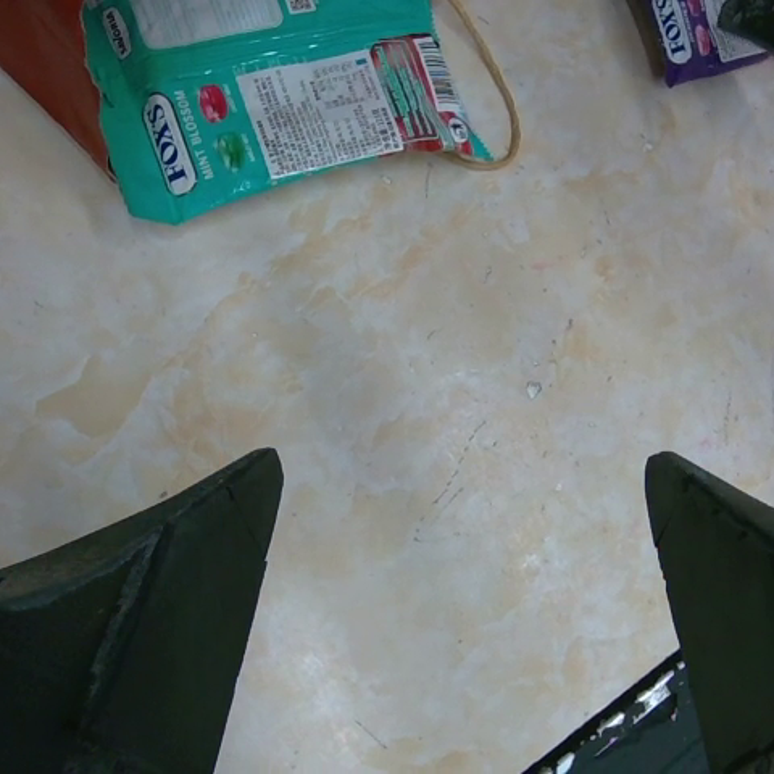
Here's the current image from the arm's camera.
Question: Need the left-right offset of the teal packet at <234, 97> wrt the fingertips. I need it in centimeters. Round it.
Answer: 10 cm to the left

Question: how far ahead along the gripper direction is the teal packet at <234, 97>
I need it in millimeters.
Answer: Approximately 180 mm

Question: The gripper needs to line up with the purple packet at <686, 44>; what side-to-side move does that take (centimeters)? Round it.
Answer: 13 cm to the right

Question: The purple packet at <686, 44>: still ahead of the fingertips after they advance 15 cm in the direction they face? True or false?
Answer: True

